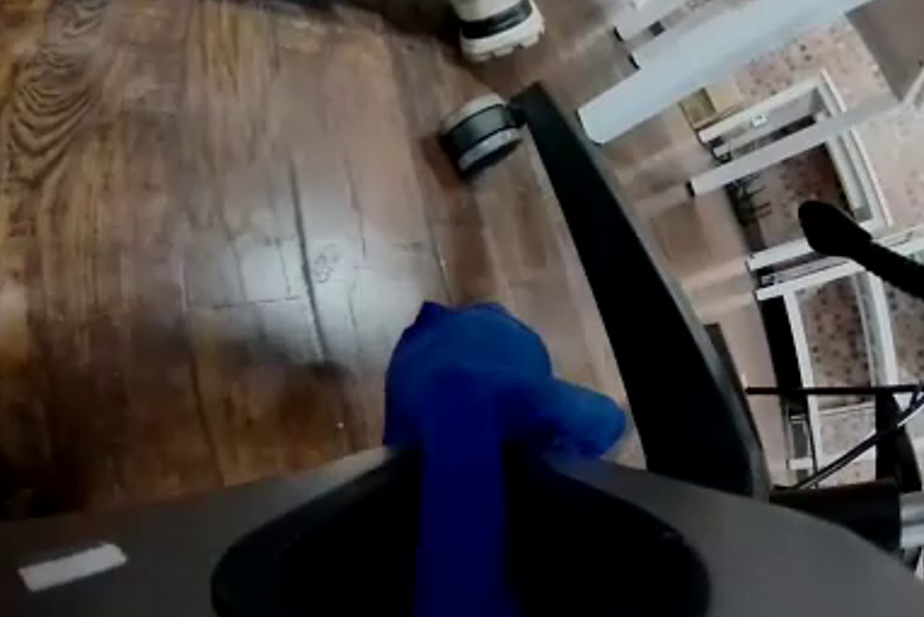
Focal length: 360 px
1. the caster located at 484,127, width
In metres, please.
Just about 0.061 metres.
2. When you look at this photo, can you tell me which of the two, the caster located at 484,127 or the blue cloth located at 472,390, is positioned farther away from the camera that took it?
The caster, by depth.
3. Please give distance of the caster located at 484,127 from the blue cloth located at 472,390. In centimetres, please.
Straight line: 23.1 centimetres.
